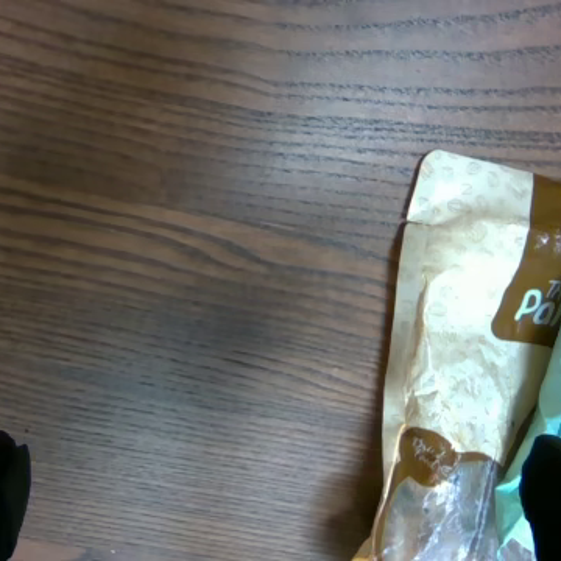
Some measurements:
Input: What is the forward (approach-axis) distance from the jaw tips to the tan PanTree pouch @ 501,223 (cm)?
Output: 10.7
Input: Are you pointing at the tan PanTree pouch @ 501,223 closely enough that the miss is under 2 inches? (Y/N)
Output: N
